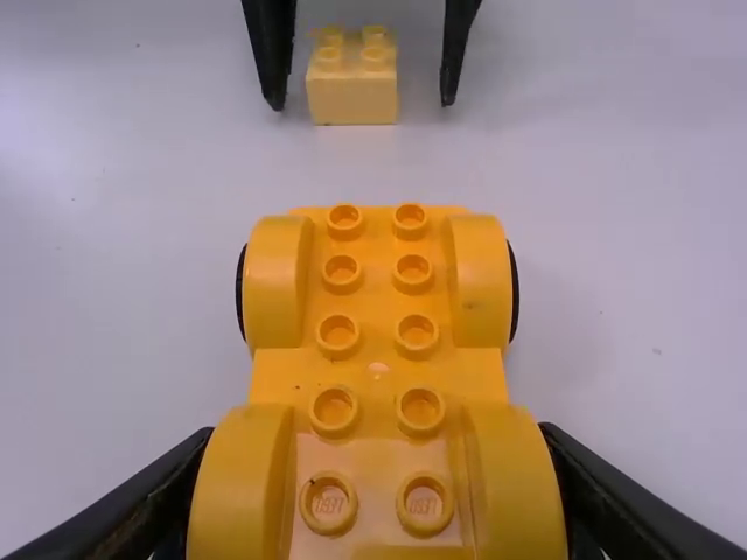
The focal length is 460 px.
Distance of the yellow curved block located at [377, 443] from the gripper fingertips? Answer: ~1.4 cm
